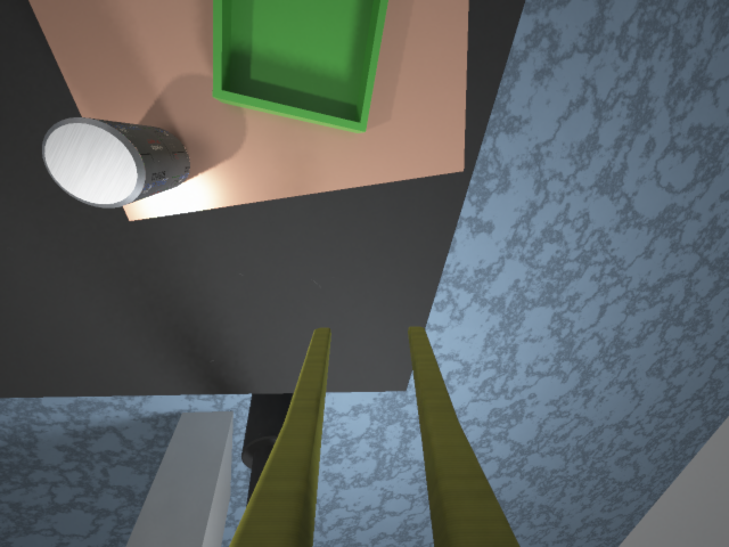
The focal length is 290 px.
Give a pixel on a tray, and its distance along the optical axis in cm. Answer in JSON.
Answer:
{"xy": [299, 58], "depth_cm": 32.2}

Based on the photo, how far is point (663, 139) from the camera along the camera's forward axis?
154.9 cm

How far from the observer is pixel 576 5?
1.210m

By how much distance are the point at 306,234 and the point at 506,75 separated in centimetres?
135.3

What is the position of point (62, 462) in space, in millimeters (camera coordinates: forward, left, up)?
(1542, 1587, -989)

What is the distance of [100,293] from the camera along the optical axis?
0.378 meters

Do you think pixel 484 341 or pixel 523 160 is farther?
pixel 484 341

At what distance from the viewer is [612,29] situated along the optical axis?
50.23 inches

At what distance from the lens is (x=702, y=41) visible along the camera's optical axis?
1.384 m

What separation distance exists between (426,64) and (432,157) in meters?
0.106

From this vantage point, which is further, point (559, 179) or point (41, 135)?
point (559, 179)

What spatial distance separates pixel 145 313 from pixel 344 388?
329 mm

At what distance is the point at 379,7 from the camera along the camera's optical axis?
0.287 meters

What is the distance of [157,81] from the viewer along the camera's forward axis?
307mm

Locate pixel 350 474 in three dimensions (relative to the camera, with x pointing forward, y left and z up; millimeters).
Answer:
(2083, 101, -1425)

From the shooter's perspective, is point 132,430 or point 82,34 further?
point 132,430

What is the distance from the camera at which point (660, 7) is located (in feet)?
4.209

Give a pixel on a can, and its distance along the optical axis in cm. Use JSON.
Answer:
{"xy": [113, 161], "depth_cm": 22.6}

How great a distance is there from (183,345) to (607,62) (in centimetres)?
194.7
